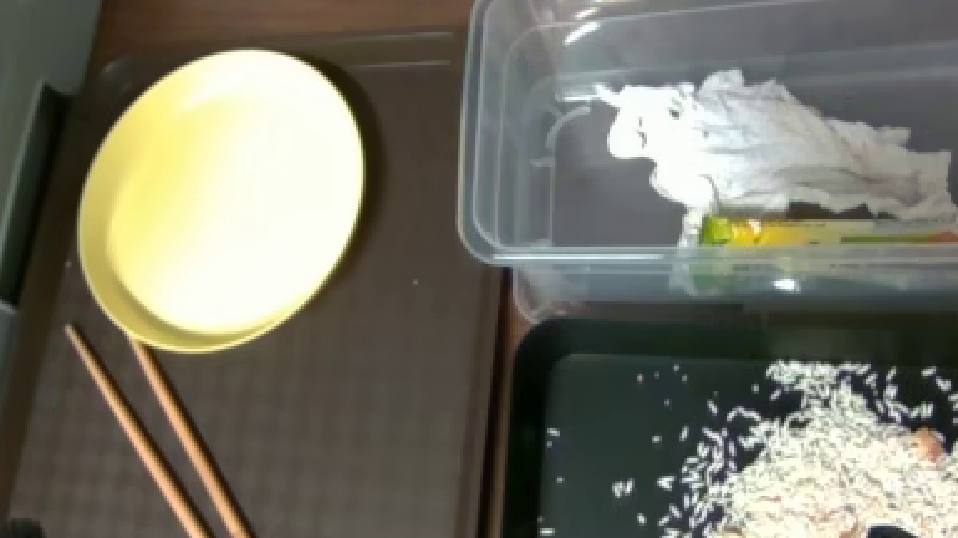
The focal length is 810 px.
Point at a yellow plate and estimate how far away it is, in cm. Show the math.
Position in the image: (220, 202)
Opposite edges: (107, 314), (334, 87)
Apparent size = √((334 - 107)² + (314 - 87)²) = 321 px
True size ≈ 18.7 cm
Depth = focal length · true size / apparent size = 810 · 18.7 / 321 = 47.2 cm
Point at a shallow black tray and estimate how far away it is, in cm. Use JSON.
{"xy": [585, 422], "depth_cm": 39.1}
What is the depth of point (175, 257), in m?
0.482
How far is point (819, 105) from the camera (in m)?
0.399
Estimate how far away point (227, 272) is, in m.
0.469
